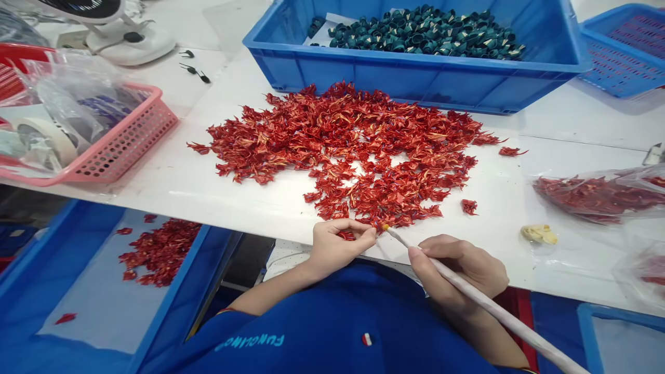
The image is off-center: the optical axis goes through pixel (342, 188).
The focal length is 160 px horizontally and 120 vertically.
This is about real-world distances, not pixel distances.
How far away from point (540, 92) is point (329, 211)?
1.641 feet

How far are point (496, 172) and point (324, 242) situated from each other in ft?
1.224

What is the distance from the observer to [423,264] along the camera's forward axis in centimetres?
15.0

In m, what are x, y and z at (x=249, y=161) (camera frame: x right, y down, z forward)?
(-0.186, -0.071, 0.327)

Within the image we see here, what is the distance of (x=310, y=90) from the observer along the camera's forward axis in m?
0.381

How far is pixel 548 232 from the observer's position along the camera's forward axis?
26.0 cm

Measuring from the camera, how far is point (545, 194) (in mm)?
291

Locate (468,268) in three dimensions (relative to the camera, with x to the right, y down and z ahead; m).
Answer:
(0.106, 0.089, 0.135)

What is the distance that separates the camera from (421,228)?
0.285 m

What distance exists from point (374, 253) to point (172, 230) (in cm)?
60.2

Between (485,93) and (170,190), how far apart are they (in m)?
0.714

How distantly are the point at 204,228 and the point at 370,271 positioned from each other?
412 mm

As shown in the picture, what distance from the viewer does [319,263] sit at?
0.201 m

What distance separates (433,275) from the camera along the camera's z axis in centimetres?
14.4

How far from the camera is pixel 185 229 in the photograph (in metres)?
0.492

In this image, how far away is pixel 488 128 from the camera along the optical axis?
0.359 m

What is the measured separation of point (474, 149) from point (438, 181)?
145 millimetres

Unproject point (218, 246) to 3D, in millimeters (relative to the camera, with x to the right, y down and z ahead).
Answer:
(-349, 221, 462)
